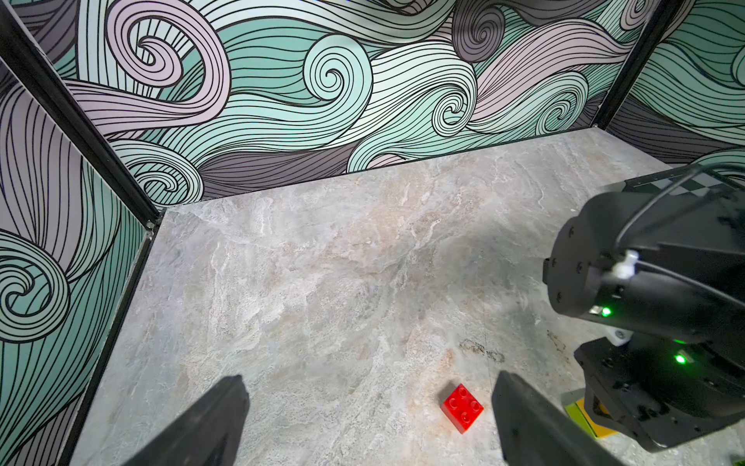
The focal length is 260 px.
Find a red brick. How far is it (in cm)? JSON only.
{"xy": [462, 407], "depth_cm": 28.9}
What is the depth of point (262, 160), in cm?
58.7
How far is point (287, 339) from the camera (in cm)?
36.3
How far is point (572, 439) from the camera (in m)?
0.064
